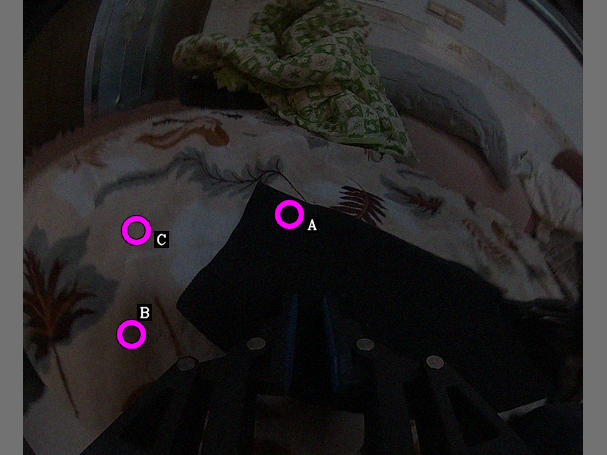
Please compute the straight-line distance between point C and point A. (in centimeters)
11.9 cm.
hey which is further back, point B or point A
Point A.
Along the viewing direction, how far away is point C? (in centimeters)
14.0 cm.
